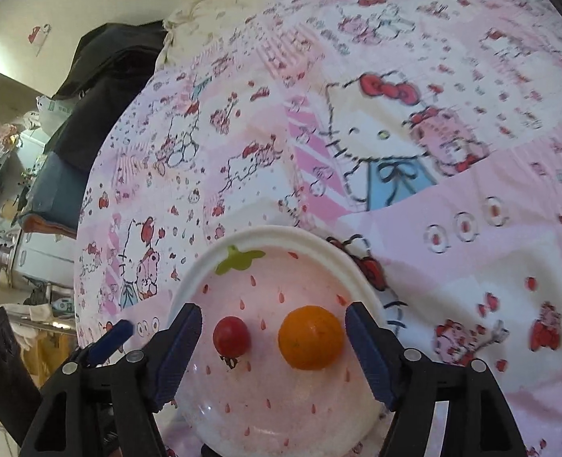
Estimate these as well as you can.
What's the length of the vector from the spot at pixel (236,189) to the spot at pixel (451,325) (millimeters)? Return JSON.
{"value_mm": 211}
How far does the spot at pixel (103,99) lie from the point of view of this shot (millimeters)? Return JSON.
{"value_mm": 574}
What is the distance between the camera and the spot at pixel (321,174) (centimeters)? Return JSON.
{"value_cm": 17.8}
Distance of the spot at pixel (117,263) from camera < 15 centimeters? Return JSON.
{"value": false}
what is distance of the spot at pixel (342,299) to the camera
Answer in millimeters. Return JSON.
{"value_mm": 158}
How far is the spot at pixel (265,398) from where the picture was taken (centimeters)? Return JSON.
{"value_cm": 16.7}
